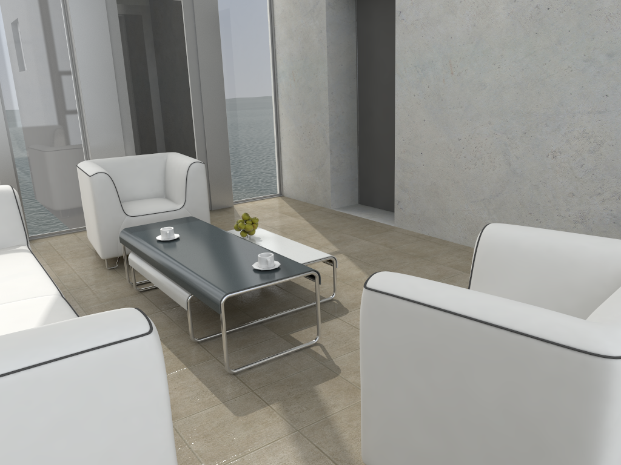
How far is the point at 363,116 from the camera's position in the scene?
17.2 ft

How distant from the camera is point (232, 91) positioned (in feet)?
18.1

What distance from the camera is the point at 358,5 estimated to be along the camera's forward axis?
5012 mm

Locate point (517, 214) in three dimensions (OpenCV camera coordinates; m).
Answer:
(1.40, -0.12, 3.64)

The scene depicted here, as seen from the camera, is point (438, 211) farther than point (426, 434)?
Yes

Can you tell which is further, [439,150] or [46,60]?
[46,60]

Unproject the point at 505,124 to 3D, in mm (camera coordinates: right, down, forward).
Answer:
(1299, -721, 3583)

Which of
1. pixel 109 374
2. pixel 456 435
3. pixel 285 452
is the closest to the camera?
pixel 109 374

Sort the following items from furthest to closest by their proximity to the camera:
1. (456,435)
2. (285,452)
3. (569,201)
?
(569,201), (285,452), (456,435)

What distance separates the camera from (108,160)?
166 inches

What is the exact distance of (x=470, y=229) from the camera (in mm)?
3991

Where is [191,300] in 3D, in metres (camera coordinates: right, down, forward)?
(-0.71, 0.41, 3.22)

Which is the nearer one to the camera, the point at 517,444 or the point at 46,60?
the point at 517,444

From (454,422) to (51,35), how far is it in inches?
178

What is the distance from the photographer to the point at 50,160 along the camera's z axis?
466 centimetres

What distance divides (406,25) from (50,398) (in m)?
3.78

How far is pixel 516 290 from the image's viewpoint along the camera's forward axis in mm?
1863

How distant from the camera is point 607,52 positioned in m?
2.98

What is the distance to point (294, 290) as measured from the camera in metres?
3.32

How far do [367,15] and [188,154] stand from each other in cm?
214

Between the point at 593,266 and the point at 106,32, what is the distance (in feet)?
14.2

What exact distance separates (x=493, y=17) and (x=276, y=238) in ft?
6.63

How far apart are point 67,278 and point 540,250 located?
10.1ft
